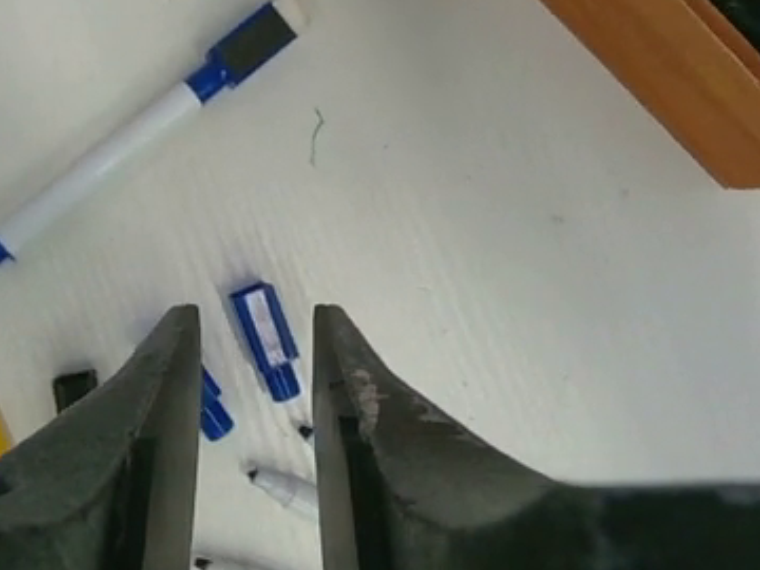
gap fingertips the white pen at [294, 492]: 107 mm
the blue cap at [262, 321] L-R distance from jaws: 1 mm to the right
fingertips to the blue cap at [262, 321] along approach axis: 48 mm
